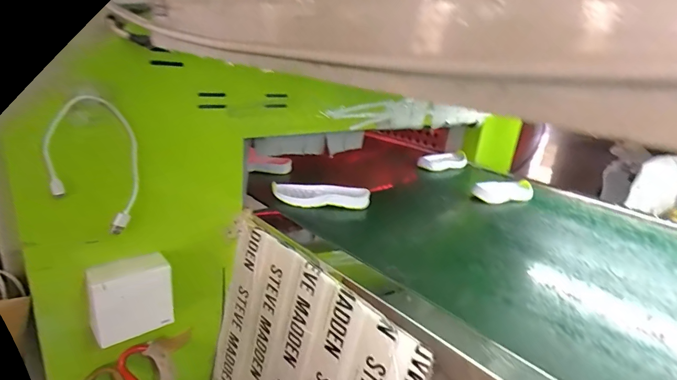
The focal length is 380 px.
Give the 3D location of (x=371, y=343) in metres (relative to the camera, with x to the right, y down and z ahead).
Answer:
(0.035, 0.166, 0.415)

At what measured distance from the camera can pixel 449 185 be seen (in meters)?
0.984

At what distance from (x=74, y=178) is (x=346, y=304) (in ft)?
1.482

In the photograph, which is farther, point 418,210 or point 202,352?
point 418,210

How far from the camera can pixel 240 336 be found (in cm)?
59.5

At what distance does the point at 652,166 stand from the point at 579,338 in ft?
3.879

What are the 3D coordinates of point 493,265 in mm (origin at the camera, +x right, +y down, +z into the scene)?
(220, 107, 545)

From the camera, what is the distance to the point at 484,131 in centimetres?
106.9

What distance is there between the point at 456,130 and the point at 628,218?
45.4 centimetres

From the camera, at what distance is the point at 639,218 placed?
807 millimetres

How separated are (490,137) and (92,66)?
38.66 inches

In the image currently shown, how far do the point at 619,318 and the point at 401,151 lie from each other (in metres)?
0.860

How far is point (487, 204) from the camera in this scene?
80.7 centimetres

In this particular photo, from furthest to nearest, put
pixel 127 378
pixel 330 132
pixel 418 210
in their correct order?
pixel 418 210, pixel 330 132, pixel 127 378

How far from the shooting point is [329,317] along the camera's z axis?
460 millimetres

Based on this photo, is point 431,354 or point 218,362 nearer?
point 431,354

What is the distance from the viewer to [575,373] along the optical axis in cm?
35.5

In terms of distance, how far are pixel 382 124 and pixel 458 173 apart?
36.6 centimetres

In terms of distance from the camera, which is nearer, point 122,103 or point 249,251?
point 122,103

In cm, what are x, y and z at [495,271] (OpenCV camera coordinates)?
(21.6, 11.2, 52.9)

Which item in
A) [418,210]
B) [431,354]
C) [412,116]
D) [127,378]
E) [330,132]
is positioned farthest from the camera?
[418,210]

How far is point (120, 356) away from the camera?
1.739ft

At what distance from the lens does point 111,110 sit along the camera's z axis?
41.5 centimetres
